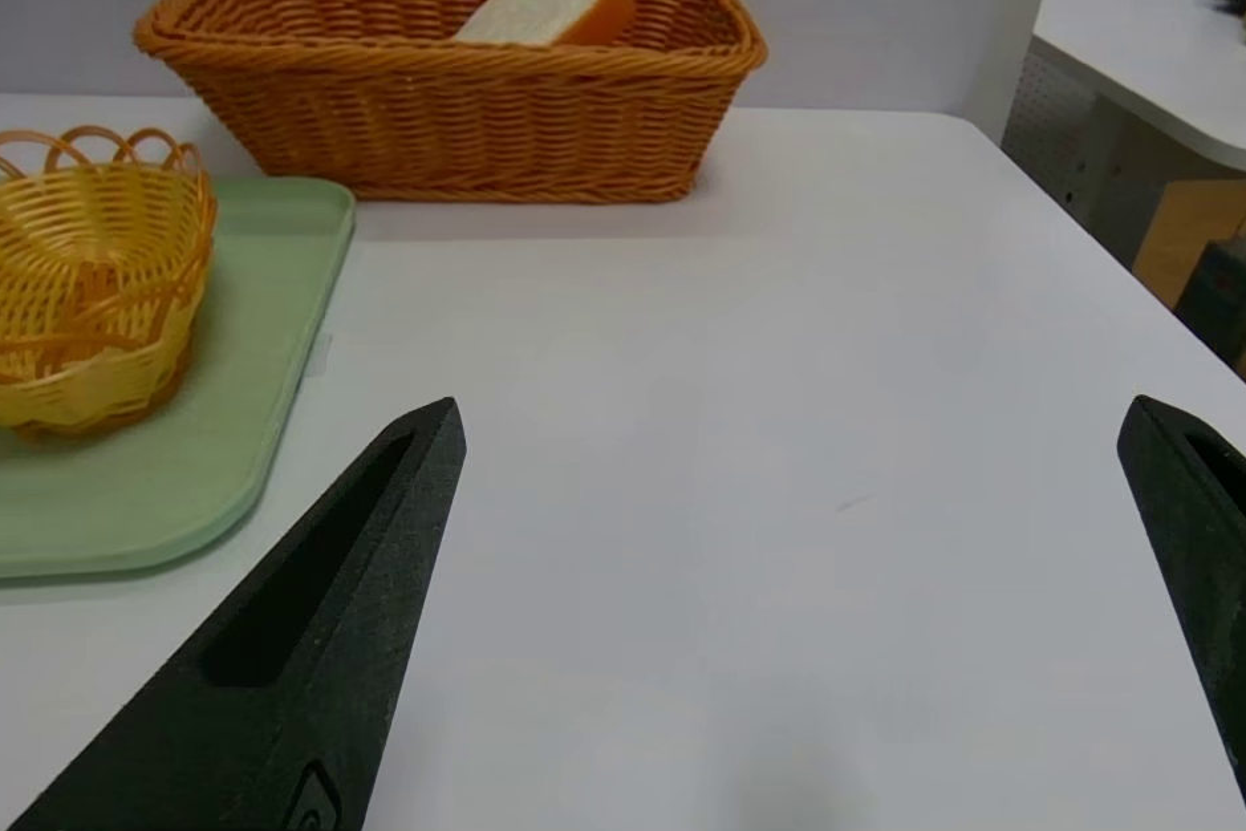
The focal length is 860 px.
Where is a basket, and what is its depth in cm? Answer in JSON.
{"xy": [362, 102], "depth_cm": 40.6}
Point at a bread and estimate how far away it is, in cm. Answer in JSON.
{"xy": [539, 20], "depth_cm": 44.8}
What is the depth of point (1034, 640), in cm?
26.5
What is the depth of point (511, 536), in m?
0.281
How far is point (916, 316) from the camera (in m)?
0.408
